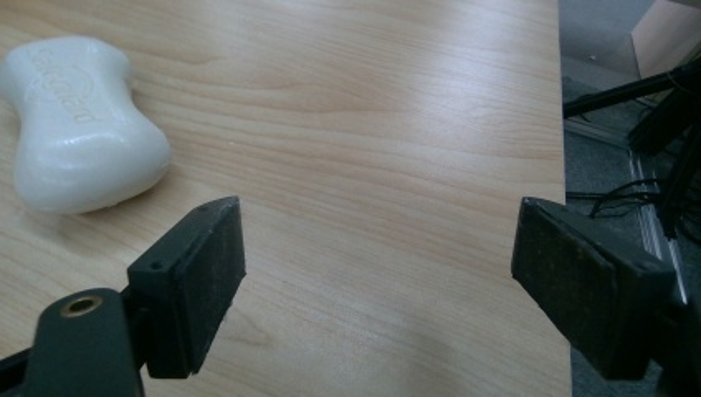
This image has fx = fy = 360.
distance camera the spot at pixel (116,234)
13.7 centimetres
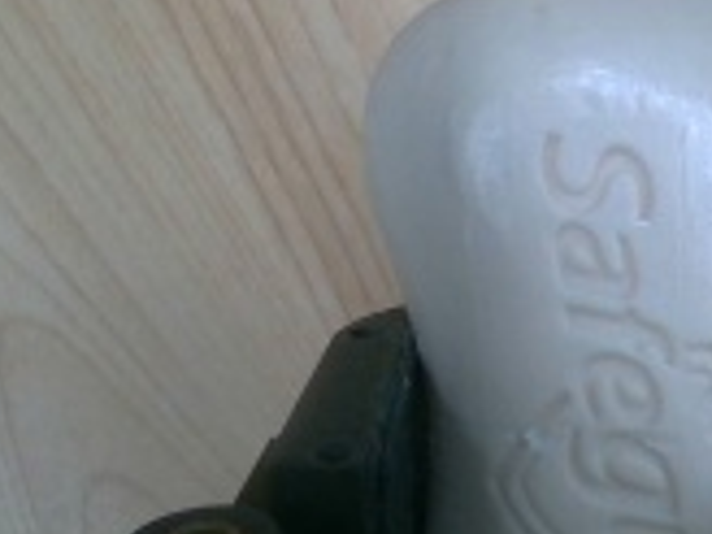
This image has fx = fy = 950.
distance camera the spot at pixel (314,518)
6.8 centimetres
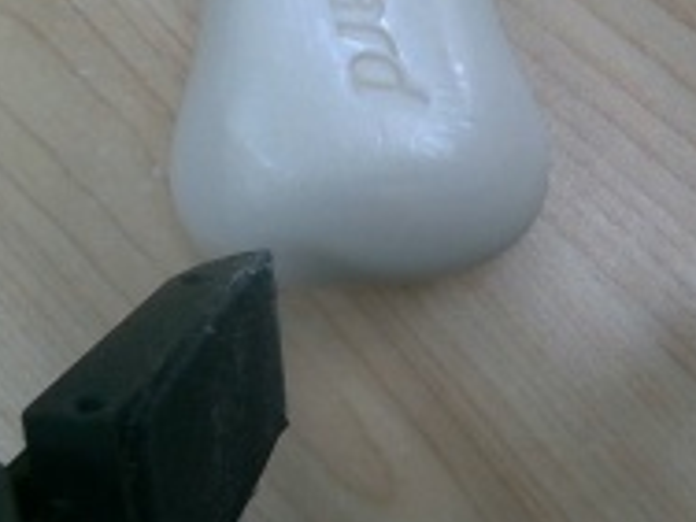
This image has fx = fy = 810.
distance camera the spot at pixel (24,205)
13.6 centimetres
